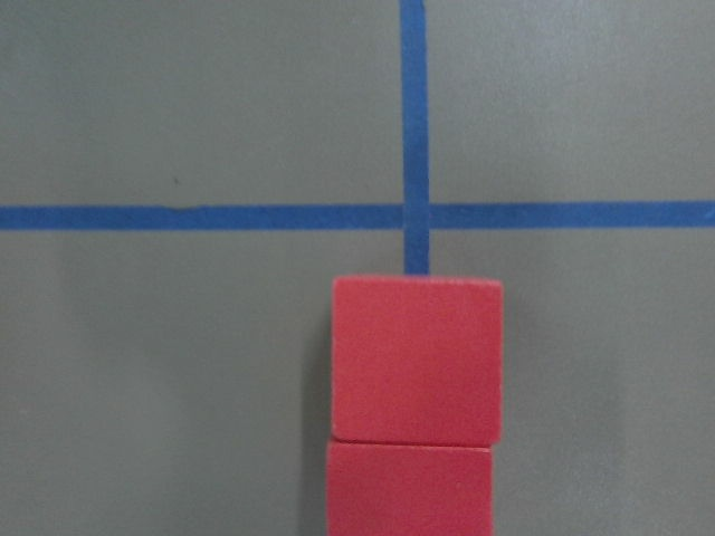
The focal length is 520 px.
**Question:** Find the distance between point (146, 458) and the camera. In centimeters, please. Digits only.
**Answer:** 21.4

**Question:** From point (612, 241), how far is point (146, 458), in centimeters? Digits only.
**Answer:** 20.7

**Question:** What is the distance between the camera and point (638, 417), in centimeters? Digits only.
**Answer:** 19.7

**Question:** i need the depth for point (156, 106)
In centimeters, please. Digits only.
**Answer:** 21.2

